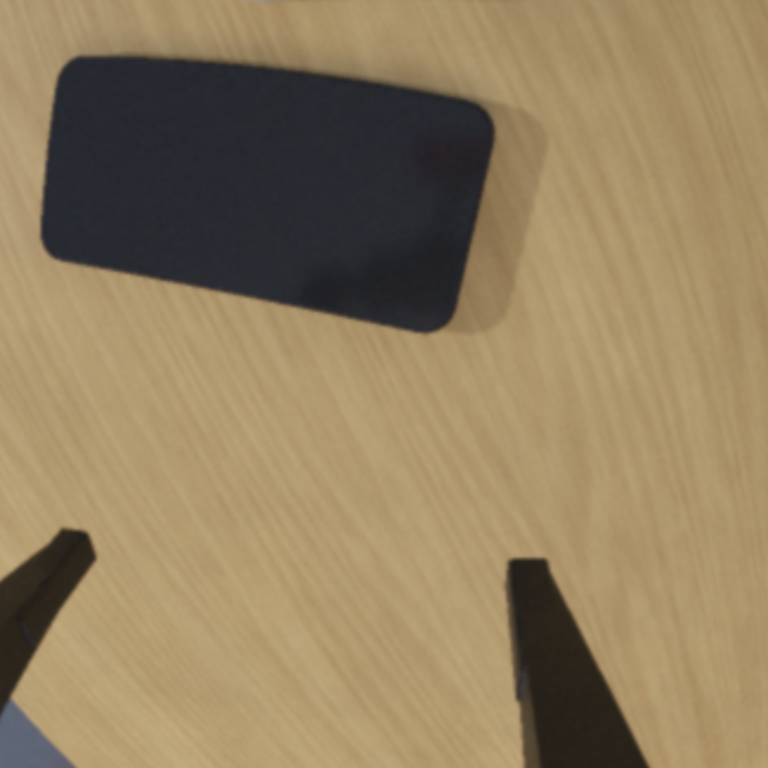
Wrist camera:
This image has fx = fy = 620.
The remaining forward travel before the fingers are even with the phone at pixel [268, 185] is 8.8 cm.
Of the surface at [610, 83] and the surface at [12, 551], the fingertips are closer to the surface at [610, 83].
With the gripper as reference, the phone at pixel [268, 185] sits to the left.
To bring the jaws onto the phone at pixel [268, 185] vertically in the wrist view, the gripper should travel 6.0 cm up.
